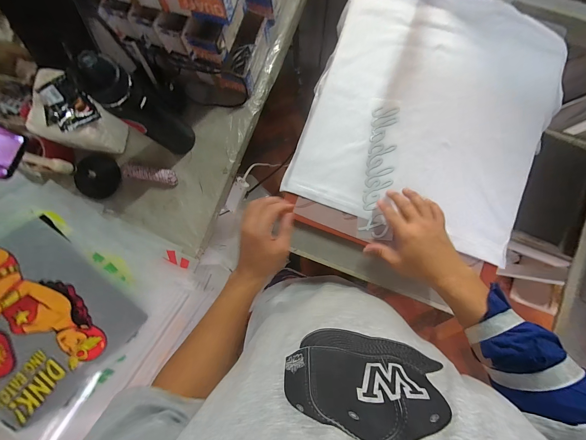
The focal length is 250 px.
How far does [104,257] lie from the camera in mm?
453

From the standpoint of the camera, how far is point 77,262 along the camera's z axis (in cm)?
45.6

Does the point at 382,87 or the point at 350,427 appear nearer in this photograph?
the point at 350,427

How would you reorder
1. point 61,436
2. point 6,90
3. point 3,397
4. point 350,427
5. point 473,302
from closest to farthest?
point 350,427 → point 473,302 → point 3,397 → point 61,436 → point 6,90

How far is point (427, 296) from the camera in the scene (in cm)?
45.1

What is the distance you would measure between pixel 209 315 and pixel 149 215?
37.5cm

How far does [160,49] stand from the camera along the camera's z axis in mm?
575

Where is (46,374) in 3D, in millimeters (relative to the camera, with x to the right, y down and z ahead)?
(-402, 252, 409)

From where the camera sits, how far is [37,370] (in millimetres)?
405

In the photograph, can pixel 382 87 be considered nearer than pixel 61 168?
Yes

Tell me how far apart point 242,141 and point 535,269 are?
3.724 feet

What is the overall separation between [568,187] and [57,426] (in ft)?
3.643

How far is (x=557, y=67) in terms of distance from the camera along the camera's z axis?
467 mm

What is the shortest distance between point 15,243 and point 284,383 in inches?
20.90

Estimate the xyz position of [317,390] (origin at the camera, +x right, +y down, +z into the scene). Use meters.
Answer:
(0.021, 0.143, 0.211)

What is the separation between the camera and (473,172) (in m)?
0.463

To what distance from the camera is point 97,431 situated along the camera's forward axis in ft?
0.875

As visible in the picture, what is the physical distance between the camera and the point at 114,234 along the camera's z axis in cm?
56.3

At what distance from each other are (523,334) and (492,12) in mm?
585

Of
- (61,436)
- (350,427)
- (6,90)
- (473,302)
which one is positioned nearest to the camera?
(350,427)

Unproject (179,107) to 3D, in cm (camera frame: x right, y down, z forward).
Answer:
(-27.7, -27.4, 61.2)

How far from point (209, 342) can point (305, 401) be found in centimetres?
20.1
